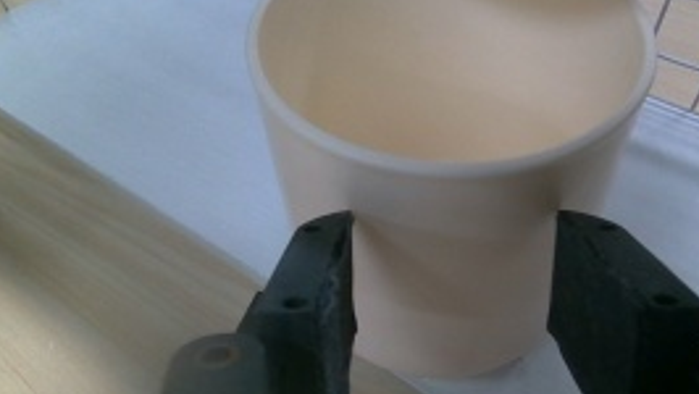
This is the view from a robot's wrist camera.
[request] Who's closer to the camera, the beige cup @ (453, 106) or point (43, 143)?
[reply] beige cup @ (453, 106)
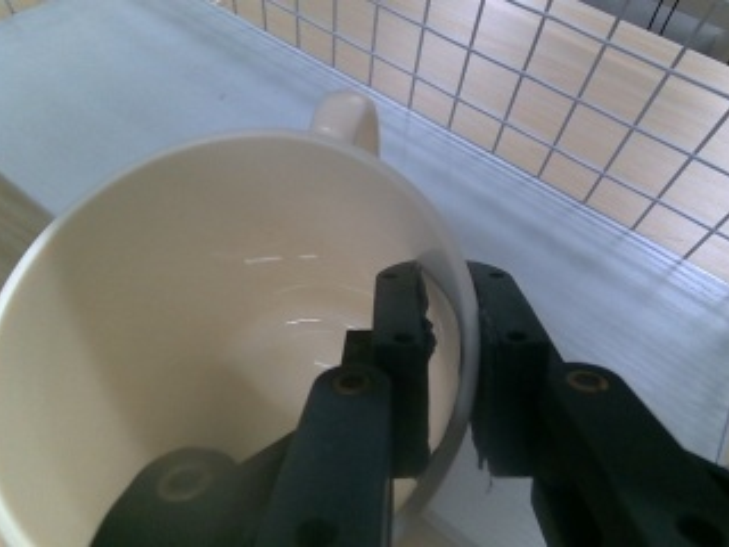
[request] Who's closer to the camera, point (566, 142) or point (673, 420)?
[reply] point (673, 420)
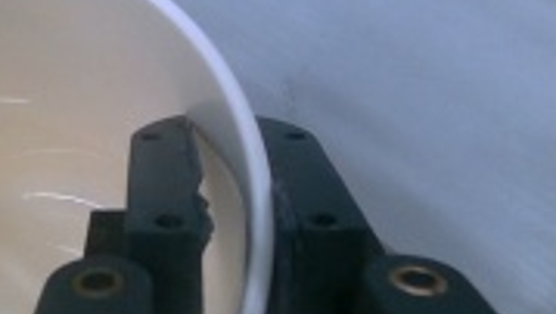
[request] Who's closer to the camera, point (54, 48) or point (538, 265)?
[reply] point (54, 48)
